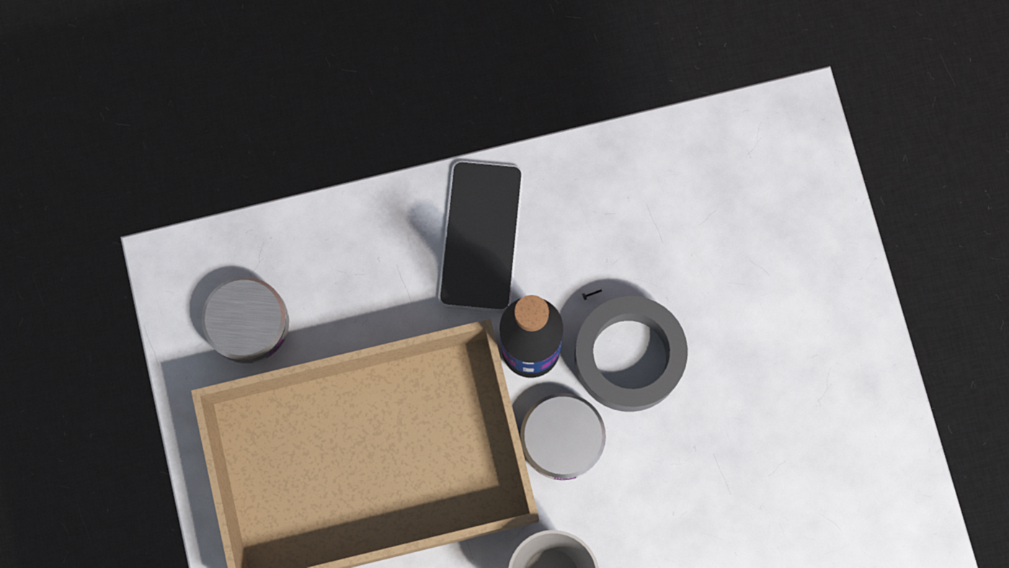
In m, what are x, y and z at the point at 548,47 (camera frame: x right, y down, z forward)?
(0.069, -0.369, 2.559)

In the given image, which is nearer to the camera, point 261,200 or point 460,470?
point 460,470

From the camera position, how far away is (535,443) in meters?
1.625

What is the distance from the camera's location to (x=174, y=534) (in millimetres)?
2430

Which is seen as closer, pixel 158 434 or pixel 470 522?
pixel 470 522

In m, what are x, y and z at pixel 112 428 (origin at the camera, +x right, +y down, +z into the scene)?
(-0.588, 0.216, 2.459)

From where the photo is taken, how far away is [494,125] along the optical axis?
2538 mm

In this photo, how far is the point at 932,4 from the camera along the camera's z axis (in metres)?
2.564

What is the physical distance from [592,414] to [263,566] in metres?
0.362

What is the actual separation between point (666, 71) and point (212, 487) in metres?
1.224

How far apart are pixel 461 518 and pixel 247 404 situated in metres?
0.246

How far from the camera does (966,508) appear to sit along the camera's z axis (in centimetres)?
242.2

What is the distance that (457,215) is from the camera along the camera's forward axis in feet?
5.564

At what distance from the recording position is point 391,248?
5.574ft

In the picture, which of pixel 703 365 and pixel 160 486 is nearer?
pixel 703 365

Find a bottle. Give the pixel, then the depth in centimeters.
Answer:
[531, 336], 149.1 centimeters

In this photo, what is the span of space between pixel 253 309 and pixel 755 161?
1.772ft

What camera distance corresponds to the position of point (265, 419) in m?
1.665
